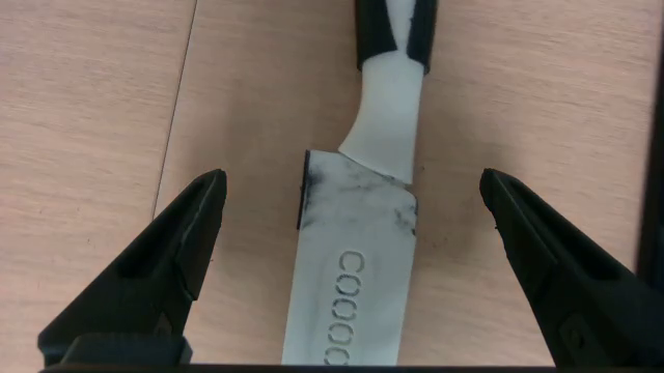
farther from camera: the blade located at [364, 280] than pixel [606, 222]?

No

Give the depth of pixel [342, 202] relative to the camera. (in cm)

Approx. 11.1 cm

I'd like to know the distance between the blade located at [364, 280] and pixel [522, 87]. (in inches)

Approx. 4.1 in

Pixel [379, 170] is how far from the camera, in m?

Approx. 0.115 m

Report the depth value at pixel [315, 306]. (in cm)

Approx. 11.0 cm

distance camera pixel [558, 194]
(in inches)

Approx. 5.5 in

